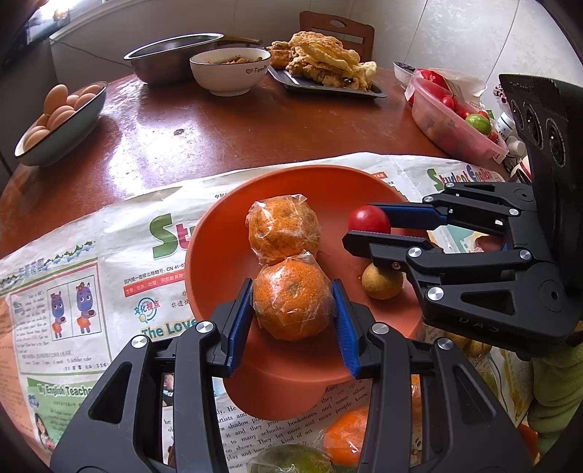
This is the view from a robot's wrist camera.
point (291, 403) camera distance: 8.0 cm
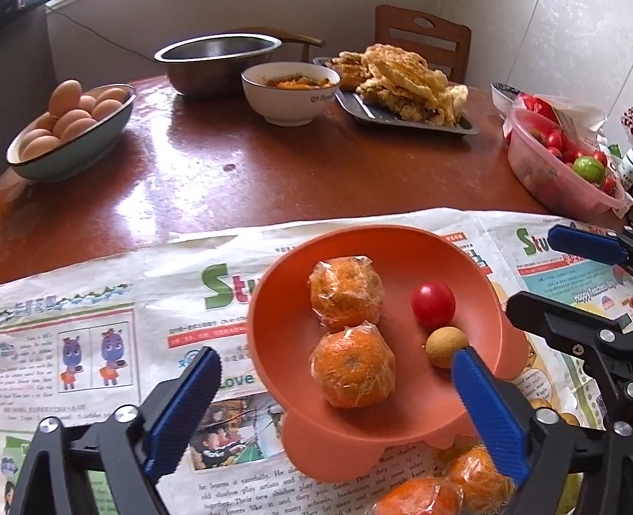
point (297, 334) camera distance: 17.2 cm
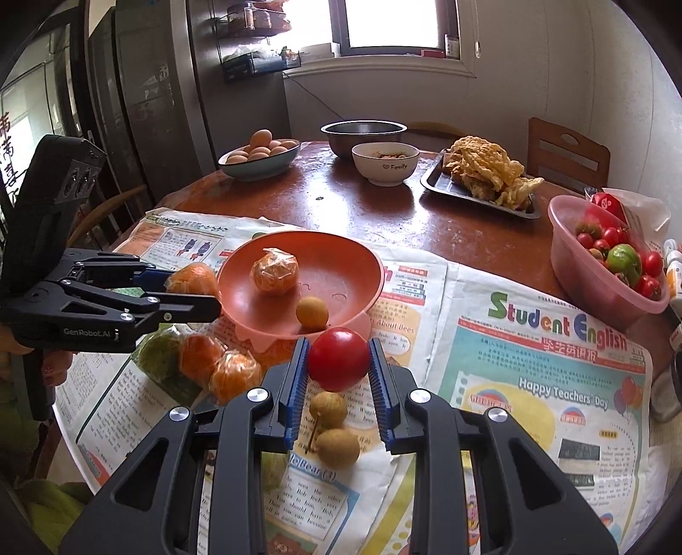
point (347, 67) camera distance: 90.3 cm
